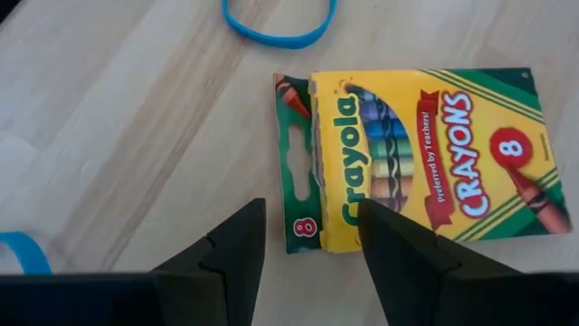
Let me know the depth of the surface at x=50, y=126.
0.116 m, roughly.

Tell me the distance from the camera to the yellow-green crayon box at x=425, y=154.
Estimated at 0.118 m.

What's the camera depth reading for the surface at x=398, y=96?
The camera is 0.122 m from the surface at x=398, y=96.

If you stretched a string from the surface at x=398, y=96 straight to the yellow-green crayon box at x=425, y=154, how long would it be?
Approximately 0.026 m.

